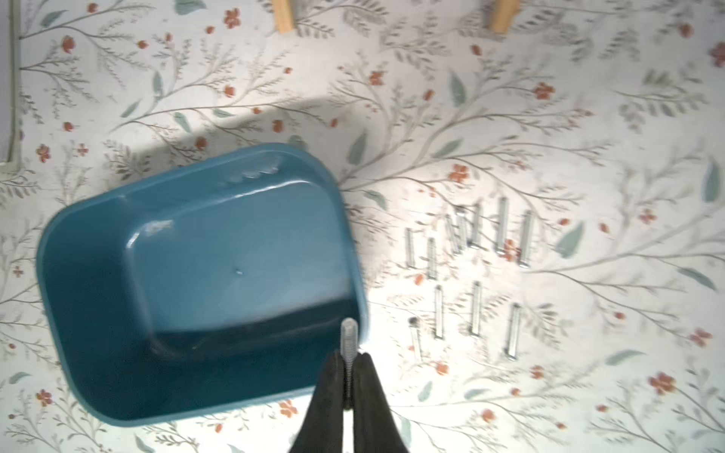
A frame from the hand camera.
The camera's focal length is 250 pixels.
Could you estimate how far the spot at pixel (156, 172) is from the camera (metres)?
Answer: 0.251 metres
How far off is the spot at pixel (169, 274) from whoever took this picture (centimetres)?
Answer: 25.1 centimetres
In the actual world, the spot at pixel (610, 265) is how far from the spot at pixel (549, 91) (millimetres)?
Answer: 146 millimetres
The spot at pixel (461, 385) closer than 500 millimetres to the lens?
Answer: Yes
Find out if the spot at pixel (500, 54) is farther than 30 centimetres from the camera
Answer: No
